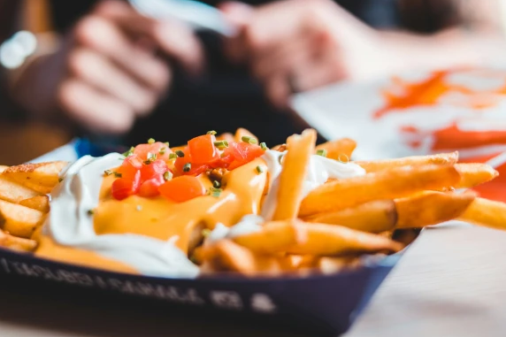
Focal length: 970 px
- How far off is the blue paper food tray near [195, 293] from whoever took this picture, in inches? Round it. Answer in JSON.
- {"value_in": 14}
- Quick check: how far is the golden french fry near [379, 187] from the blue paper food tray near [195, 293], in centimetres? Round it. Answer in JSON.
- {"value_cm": 9}
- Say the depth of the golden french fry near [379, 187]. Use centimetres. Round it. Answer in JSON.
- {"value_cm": 38}
